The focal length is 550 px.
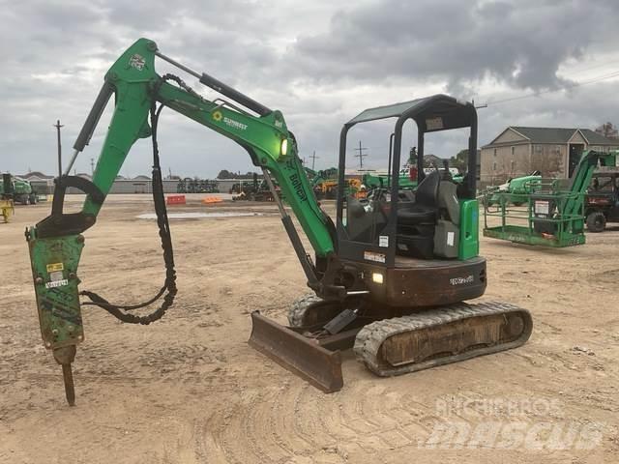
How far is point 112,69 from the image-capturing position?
4.76 meters

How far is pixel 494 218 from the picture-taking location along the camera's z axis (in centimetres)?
2345

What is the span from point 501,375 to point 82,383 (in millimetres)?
4080

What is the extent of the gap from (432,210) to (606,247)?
10.8m

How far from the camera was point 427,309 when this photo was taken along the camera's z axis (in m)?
6.01

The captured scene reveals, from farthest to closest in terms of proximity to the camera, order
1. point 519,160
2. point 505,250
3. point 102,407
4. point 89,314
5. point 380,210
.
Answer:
point 519,160 → point 505,250 → point 89,314 → point 380,210 → point 102,407

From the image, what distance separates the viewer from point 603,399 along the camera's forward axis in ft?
15.8

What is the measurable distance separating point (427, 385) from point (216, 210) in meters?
26.6

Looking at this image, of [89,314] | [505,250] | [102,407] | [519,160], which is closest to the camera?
[102,407]

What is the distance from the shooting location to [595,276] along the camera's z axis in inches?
413

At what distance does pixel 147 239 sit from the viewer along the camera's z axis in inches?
654

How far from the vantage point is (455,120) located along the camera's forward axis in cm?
636

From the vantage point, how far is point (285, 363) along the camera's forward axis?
563cm

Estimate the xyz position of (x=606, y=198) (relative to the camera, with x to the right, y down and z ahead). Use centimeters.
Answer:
(1009, -113, 1864)

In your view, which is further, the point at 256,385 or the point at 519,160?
the point at 519,160

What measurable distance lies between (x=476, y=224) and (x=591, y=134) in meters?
84.1

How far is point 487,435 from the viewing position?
4.16 m

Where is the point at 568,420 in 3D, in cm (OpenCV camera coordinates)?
(209, 152, 443)

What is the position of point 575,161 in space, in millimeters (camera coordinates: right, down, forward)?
(8817, -2320, 18188)

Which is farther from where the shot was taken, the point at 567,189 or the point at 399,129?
the point at 567,189

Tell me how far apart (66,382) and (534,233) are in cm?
1246

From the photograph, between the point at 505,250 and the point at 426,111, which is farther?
the point at 505,250

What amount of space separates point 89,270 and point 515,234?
417 inches
